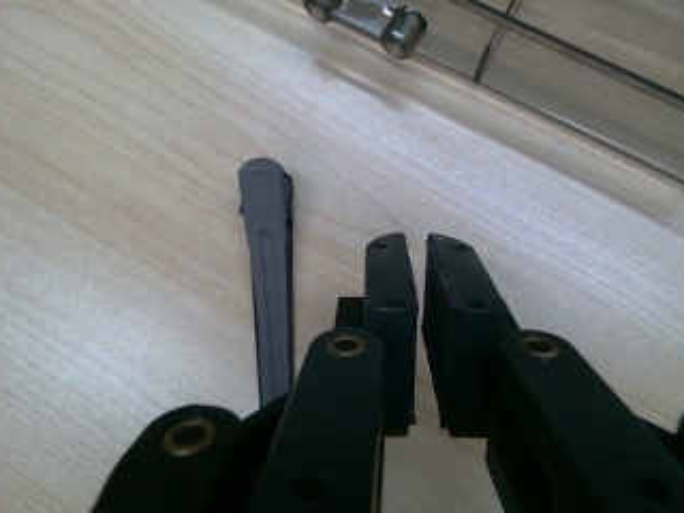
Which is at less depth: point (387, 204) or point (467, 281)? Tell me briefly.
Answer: Point (467, 281).
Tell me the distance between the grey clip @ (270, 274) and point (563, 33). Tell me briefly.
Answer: Best guess: 11.8 centimeters.
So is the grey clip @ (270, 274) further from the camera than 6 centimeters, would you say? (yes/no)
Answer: yes
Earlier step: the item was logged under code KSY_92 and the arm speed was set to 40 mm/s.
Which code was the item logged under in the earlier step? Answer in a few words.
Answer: Code KSY_92
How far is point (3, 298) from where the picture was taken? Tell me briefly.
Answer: Close to 13.5 centimeters.
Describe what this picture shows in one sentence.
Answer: A black robotic gripper is held over a pale wood-grain surface beside a long, narrow grey clip-like object, with part of a metal wire frame at the top.
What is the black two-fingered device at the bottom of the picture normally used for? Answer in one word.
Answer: Gripping
